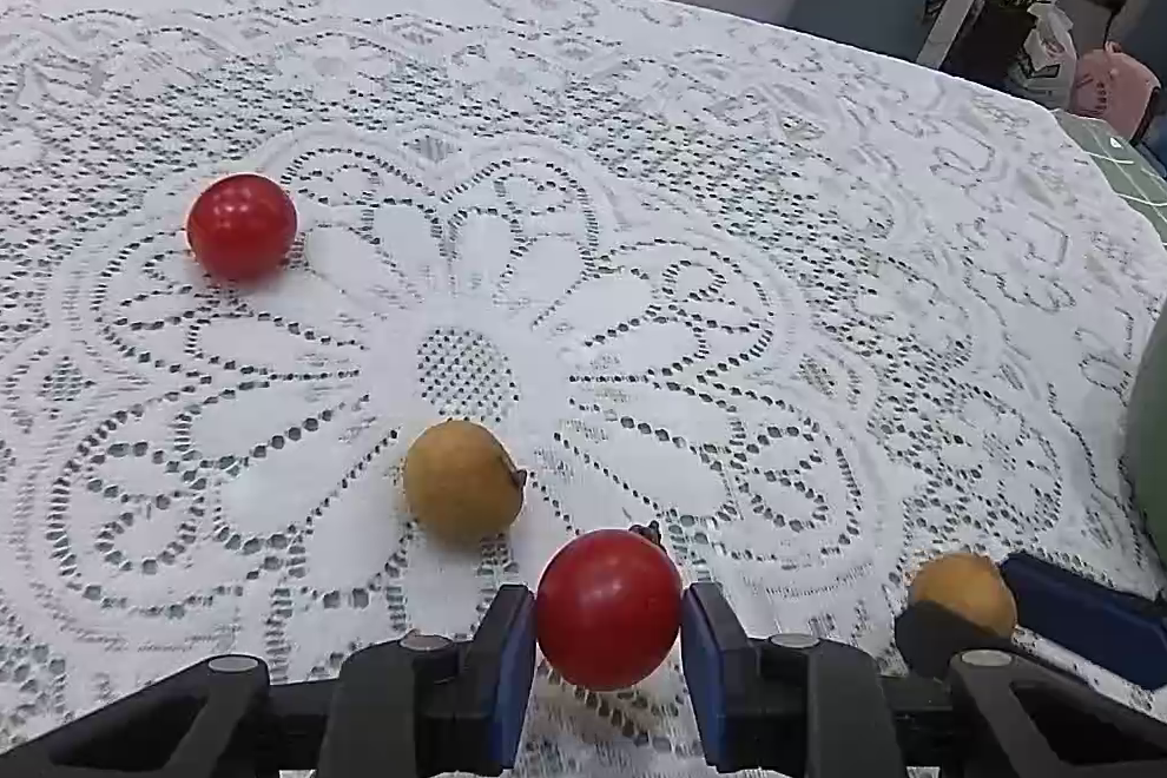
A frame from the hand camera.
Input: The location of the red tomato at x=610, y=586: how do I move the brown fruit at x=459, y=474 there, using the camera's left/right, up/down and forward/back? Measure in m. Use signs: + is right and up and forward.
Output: [0.033, -0.016, -0.040]
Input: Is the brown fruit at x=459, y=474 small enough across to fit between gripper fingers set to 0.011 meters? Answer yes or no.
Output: no
